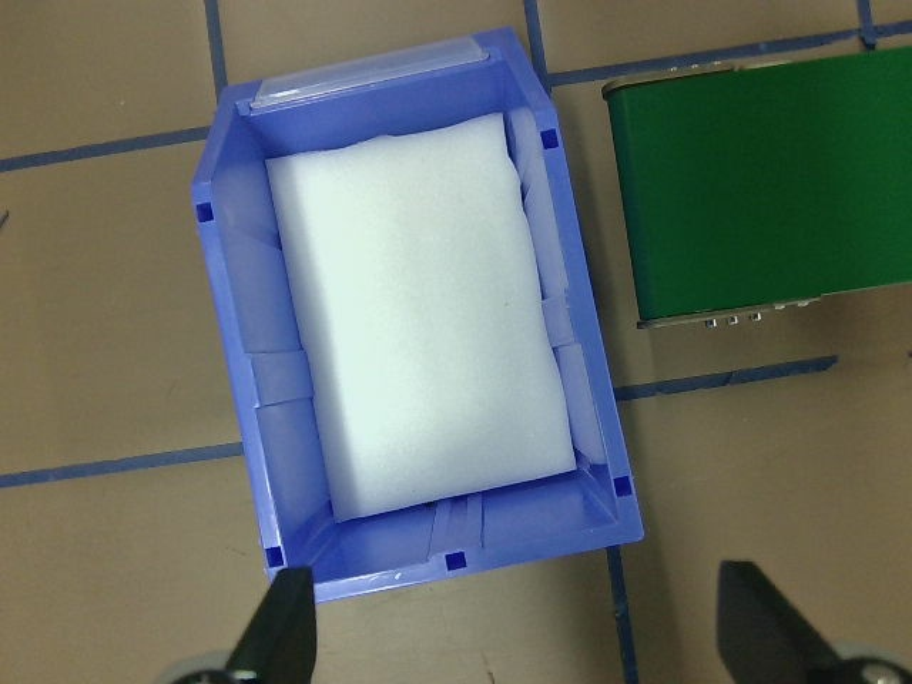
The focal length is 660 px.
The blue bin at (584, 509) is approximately 20.1 centimetres in width.
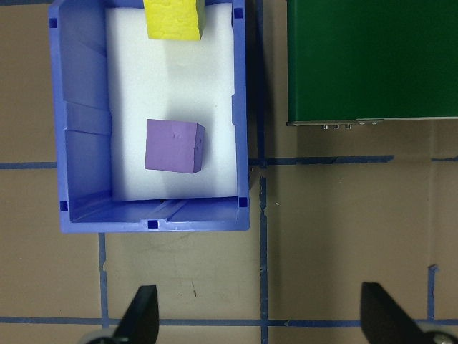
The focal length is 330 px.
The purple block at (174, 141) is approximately 6.7 centimetres in width.
